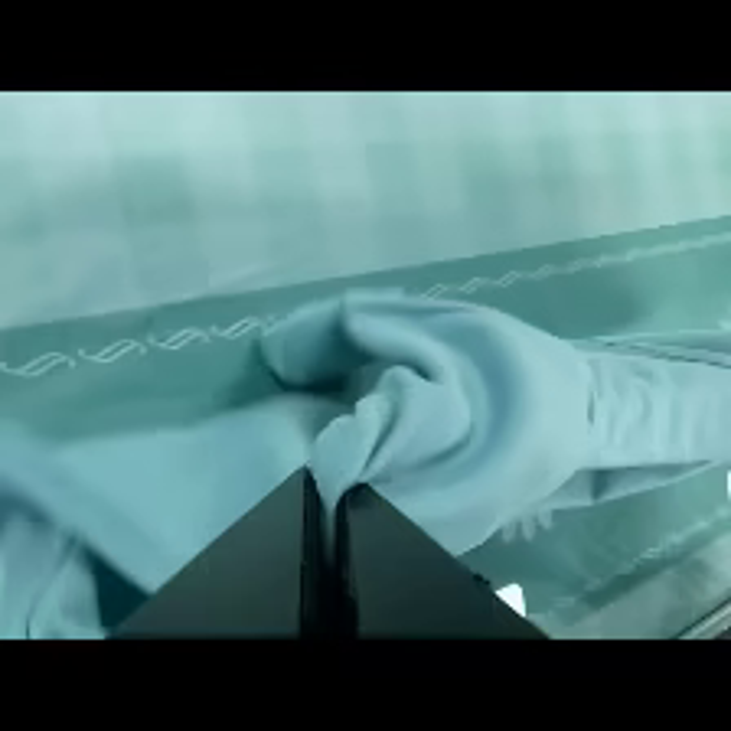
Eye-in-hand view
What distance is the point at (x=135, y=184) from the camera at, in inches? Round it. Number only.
16
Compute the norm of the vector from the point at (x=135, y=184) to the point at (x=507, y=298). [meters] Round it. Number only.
0.25
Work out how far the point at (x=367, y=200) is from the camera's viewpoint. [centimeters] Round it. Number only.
48
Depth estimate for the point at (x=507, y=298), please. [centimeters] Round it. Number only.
51
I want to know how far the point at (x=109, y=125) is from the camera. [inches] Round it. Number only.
16
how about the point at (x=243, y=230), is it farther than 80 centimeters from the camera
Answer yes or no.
No.
